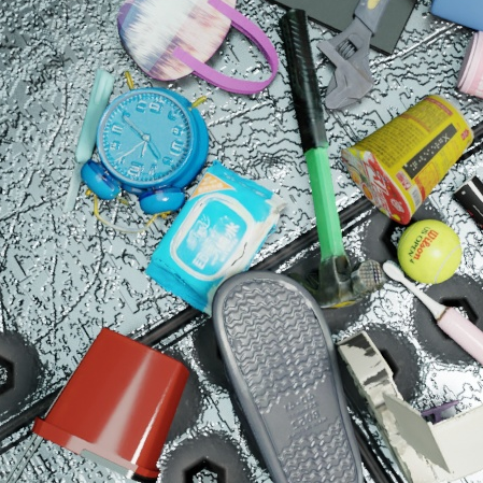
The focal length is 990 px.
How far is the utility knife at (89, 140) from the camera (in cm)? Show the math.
Opposite edges: (107, 71), (65, 210)
True size across the view ~ 15.5 cm
Apparent size = sqrt((107 - 65)**2 + (210 - 71)**2) = 145 px
Depth = focal length * true size / apparent size = 990 * 15.5 / 145 = 105.8 cm
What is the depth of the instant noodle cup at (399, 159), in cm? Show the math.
Opposite edges: (365, 195), (463, 115)
True size across the view ~ 13.0 cm
Apparent size = sqrt((463 - 365)**2 + (195 - 115)**2) = 127 px
Depth = focal length * true size / apparent size = 990 * 13.0 / 127 = 101.3 cm
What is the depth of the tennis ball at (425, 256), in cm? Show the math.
Opposite edges: (397, 252), (462, 252)
True size across the view ~ 6.7 cm
Apparent size = 462 - 397 = 65 px
Depth = focal length * true size / apparent size = 990 * 6.7 / 65 = 102.0 cm
